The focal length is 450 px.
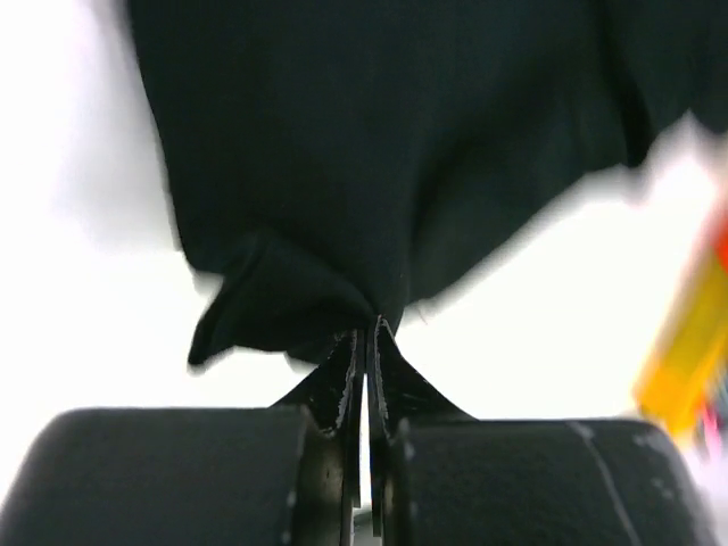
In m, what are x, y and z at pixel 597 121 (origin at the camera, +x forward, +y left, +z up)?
(0.290, -0.149, 0.101)

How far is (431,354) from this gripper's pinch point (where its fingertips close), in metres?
0.149

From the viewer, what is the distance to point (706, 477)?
0.691 m

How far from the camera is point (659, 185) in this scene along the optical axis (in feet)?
1.286

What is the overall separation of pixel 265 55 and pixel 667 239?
0.455 metres

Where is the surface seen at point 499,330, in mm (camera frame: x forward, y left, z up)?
(328, -95, -41)

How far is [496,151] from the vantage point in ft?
0.825

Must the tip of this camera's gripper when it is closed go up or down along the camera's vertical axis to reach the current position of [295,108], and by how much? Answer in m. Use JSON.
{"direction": "up", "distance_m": 0.084}

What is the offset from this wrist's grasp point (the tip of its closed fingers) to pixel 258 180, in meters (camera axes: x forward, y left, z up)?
(0.025, 0.042, 0.056)

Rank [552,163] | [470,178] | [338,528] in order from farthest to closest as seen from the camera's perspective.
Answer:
1. [552,163]
2. [470,178]
3. [338,528]

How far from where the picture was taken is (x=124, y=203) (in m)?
0.150

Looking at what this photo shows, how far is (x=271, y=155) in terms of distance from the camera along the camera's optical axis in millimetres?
175

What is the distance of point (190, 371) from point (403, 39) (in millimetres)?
169

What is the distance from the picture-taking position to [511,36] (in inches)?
8.92

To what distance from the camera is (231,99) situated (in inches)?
6.28

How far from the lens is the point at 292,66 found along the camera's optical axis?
0.547ft

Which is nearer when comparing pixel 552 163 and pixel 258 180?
pixel 258 180

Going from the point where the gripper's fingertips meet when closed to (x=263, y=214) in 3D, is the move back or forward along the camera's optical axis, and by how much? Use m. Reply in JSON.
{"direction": "forward", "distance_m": 0.030}

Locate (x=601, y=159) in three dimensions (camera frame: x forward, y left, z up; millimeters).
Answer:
(313, -163, 82)

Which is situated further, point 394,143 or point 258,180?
point 394,143

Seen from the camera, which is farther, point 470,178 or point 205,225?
point 470,178

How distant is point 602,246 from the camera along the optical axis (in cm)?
37.4

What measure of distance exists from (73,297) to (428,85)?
0.564 ft

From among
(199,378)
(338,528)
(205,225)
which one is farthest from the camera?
(199,378)

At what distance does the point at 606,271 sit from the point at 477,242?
0.654 feet

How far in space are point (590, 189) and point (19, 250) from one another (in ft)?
1.095

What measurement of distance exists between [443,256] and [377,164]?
7.5 centimetres
